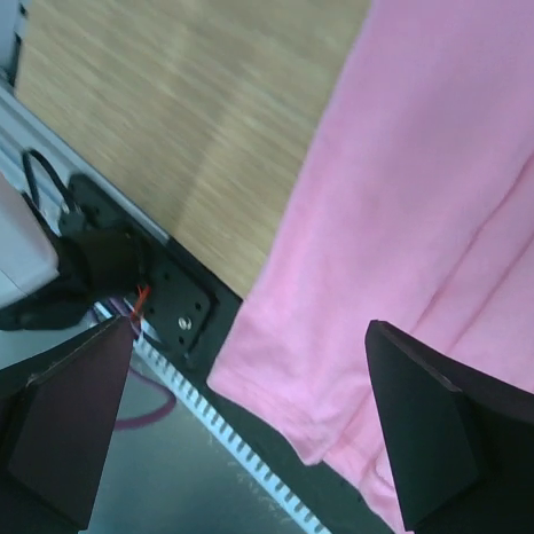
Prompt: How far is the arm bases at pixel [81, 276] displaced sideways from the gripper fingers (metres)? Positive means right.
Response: -0.124

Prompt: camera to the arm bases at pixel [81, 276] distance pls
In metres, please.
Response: 0.329

